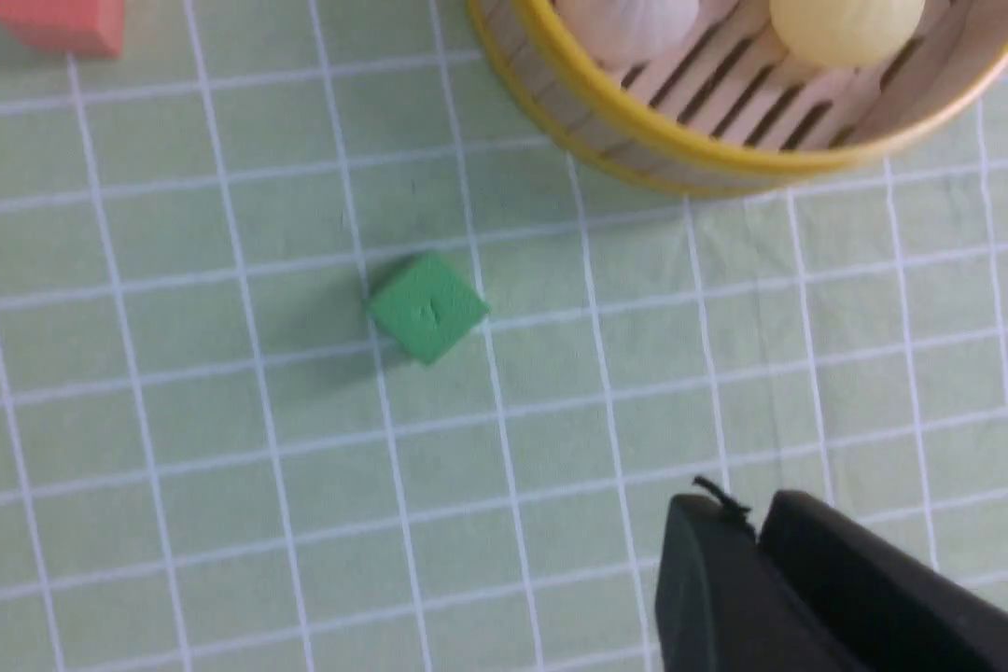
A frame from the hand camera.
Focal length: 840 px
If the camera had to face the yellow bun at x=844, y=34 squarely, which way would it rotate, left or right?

Right

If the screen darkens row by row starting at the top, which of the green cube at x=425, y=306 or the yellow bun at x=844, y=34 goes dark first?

The yellow bun

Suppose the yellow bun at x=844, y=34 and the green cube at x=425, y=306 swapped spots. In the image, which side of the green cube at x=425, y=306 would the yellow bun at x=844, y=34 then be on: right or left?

Left

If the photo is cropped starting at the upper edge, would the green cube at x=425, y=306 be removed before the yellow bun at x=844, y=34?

No

